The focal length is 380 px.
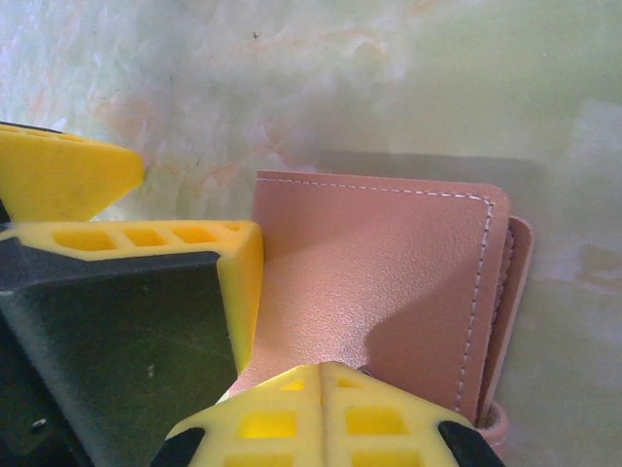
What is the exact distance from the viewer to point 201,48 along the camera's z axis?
153mm

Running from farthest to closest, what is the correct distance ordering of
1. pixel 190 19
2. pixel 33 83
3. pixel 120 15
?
pixel 33 83 → pixel 120 15 → pixel 190 19

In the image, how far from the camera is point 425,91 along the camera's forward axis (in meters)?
0.10

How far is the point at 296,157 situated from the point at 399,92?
3.8cm

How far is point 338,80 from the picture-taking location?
11.3 cm

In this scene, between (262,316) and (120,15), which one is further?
(120,15)

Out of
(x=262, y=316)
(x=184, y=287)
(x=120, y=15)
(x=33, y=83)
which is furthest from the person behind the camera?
(x=33, y=83)

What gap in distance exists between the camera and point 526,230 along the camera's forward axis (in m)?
0.08

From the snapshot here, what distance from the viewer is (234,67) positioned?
0.464 feet

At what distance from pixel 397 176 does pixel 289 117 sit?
1.77 inches

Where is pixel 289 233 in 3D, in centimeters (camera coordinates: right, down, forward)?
(-0.7, 0.0, 11.0)

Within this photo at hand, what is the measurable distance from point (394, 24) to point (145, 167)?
0.13 metres

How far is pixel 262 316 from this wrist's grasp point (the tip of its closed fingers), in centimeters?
3.0

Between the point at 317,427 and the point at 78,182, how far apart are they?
15.4 centimetres

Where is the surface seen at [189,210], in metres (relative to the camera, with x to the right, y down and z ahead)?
(-0.053, -0.010, 0.160)

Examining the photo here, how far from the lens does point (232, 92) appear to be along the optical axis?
14.2cm

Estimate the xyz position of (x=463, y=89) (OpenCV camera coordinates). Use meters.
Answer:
(0.036, -0.035, 0.091)

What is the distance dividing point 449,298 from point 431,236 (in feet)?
0.05

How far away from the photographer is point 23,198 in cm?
15.2

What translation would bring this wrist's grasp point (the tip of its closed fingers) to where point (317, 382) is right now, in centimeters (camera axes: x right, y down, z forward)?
(-0.1, -0.5, -1.3)

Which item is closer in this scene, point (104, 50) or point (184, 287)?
point (184, 287)

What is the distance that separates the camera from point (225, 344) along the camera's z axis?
0.285ft

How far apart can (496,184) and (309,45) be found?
0.07 metres

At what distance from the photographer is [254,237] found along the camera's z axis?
104 millimetres

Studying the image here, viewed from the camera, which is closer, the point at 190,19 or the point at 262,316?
the point at 262,316

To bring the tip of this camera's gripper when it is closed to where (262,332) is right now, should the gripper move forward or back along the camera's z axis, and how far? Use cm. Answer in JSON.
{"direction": "forward", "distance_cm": 2.2}

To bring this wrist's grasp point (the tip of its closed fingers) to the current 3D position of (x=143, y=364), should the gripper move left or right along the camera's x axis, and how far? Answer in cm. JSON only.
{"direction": "left", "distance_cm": 3.4}
